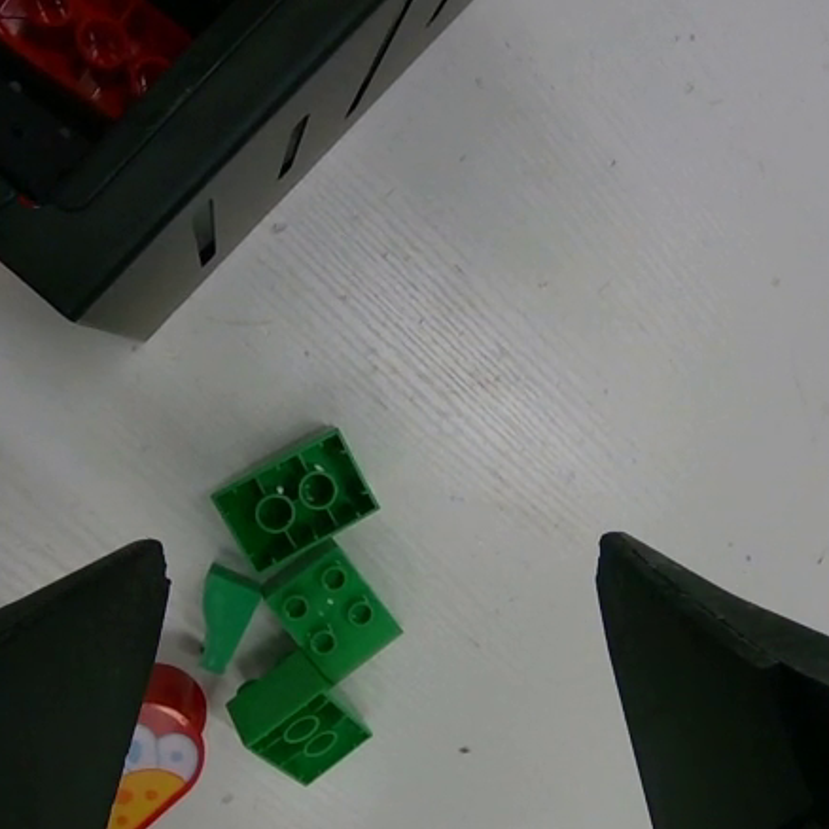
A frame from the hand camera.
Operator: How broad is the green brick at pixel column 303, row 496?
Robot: The real-world width of the green brick at pixel column 303, row 496 is close to 0.047 meters.
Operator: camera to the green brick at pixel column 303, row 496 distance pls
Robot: Relative to the camera, the green brick at pixel column 303, row 496 sits at a depth of 0.254 meters.
